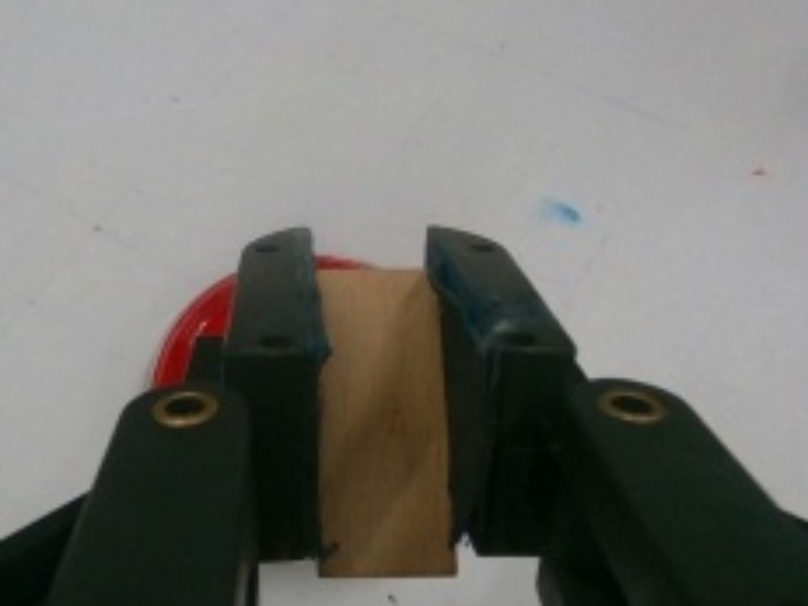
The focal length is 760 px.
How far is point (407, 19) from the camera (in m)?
0.258
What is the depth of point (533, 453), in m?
0.085
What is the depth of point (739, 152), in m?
0.226
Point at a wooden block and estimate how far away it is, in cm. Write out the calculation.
Pixel: (383, 432)
Edges: (388, 271), (388, 576)
Apparent size = 576 - 271 = 305 px
True size: about 4.0 cm
Depth = focal length * true size / apparent size = 760 * 4.0 / 305 = 10.0 cm
